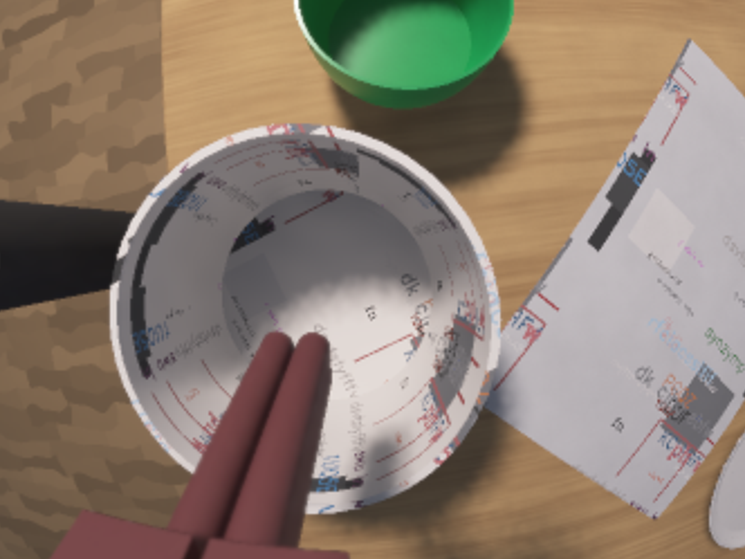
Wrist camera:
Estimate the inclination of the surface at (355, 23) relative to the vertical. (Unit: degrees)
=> Approx. 90°.
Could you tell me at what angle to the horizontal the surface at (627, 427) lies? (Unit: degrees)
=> Approx. 0°.
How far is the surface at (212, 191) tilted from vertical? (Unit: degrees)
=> Approx. 4°.
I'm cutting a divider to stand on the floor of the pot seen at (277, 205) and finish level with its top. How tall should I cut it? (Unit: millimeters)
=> Approx. 100 mm.
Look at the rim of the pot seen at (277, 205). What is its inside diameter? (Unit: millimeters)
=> Approx. 142 mm.
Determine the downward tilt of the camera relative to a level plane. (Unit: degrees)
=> Approx. 85°.
